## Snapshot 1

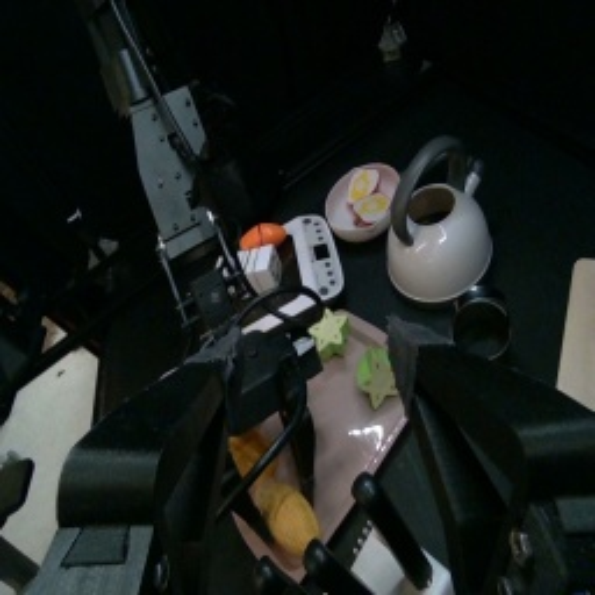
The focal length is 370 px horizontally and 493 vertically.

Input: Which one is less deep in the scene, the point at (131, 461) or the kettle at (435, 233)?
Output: The point at (131, 461)
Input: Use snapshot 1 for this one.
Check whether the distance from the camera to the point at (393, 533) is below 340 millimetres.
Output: Yes
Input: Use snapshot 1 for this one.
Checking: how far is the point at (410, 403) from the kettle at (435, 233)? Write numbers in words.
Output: Three hundred fourteen millimetres
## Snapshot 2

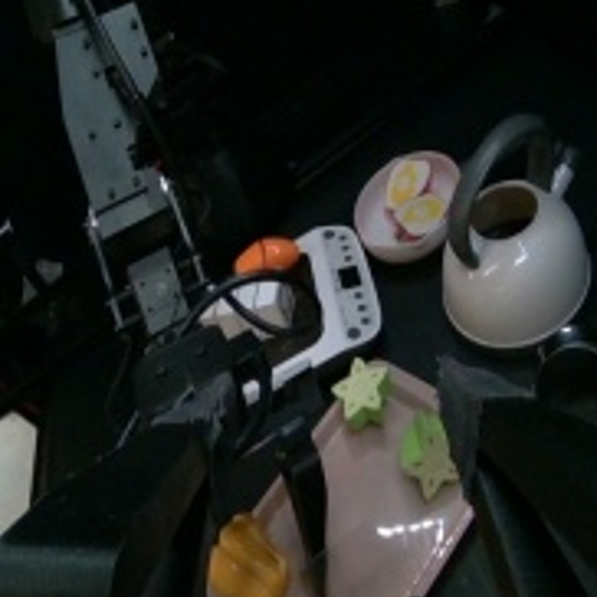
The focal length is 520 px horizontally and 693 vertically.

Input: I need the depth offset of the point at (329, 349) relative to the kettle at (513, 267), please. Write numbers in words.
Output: Seventy millimetres
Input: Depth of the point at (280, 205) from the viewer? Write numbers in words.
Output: Six hundred eighty-eight millimetres
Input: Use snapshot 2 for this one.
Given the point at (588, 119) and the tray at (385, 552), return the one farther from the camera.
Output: The point at (588, 119)
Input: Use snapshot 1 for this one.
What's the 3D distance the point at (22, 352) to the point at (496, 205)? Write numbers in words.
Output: Eight hundred thirty-two millimetres
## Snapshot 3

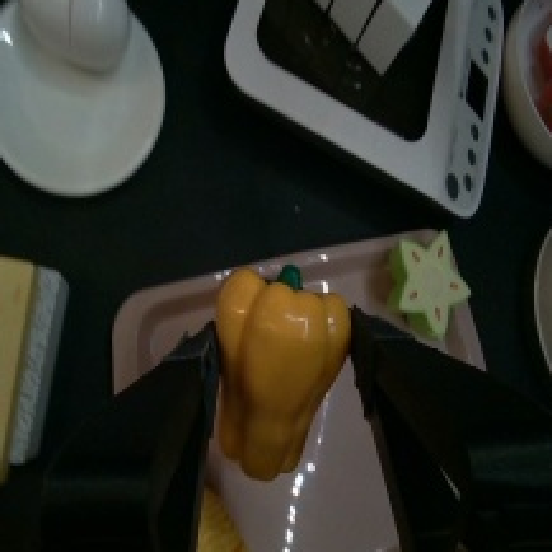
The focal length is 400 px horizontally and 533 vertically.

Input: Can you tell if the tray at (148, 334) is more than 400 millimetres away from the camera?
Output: No
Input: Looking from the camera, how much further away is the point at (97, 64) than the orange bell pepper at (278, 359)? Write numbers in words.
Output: One hundred five millimetres
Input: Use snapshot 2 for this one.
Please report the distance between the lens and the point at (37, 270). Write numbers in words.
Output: Eight hundred five millimetres
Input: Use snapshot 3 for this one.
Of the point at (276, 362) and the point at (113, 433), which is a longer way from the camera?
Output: The point at (276, 362)
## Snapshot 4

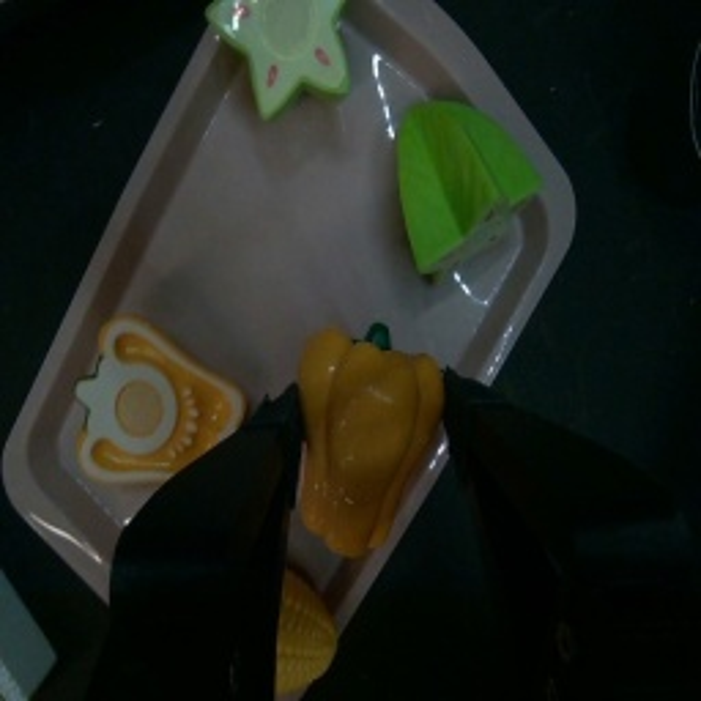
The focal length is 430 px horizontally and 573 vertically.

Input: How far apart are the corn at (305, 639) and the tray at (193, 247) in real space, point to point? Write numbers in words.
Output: One hundred twenty-two millimetres
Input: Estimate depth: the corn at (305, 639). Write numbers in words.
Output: One hundred sixty-two millimetres
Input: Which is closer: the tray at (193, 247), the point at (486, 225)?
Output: The point at (486, 225)
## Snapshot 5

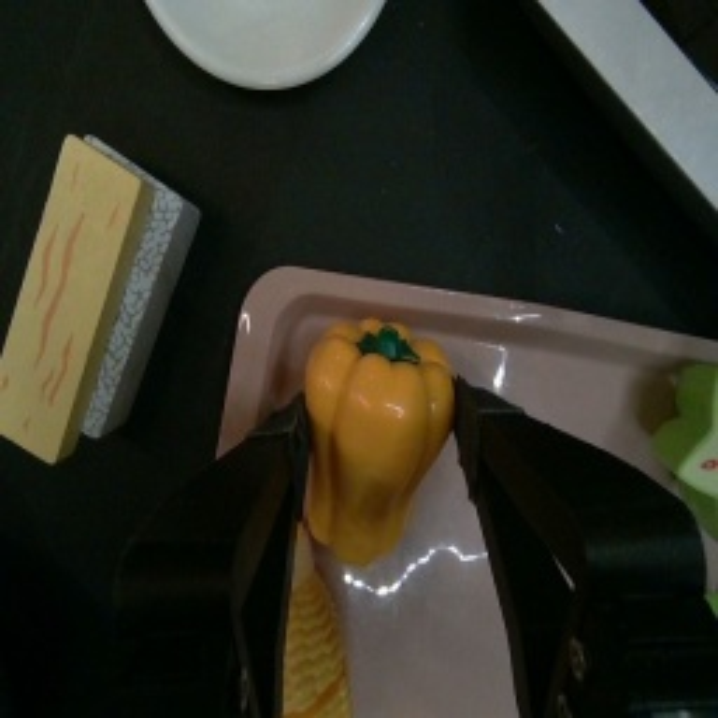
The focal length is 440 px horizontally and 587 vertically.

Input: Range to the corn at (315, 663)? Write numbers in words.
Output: One hundred forty-four millimetres
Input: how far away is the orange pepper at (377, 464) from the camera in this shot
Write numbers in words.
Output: One hundred twenty-four millimetres
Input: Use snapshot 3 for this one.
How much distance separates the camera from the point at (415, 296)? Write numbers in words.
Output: Two hundred thirty-three millimetres
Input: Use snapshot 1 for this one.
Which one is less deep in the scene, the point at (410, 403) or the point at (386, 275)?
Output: The point at (410, 403)
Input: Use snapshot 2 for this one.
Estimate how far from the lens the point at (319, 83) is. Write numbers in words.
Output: Eight hundred thirty-four millimetres
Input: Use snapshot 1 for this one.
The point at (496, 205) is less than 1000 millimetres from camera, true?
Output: Yes
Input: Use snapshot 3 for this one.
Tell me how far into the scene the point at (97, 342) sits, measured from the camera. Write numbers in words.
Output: Two hundred thirteen millimetres
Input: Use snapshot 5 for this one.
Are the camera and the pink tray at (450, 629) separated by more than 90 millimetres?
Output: Yes
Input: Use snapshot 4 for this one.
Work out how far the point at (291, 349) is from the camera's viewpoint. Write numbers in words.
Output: One hundred seventy-six millimetres
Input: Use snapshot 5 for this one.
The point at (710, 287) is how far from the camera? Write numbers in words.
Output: One hundred seventy-seven millimetres
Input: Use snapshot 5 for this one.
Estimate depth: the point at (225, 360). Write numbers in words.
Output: One hundred seventy-two millimetres
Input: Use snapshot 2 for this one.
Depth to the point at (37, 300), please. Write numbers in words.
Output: Eight hundred nine millimetres
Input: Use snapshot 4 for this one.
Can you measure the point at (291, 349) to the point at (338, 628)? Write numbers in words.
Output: Ninety-one millimetres
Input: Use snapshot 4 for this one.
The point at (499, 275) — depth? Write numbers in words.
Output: One hundred seventy-four millimetres
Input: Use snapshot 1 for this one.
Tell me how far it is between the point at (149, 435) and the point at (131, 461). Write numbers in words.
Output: Seven millimetres
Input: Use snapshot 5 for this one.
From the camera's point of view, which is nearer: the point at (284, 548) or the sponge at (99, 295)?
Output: The point at (284, 548)
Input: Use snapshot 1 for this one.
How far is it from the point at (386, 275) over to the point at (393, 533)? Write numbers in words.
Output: Three hundred thirty-nine millimetres
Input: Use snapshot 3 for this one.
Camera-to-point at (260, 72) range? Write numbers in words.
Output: Two hundred thirty-one millimetres
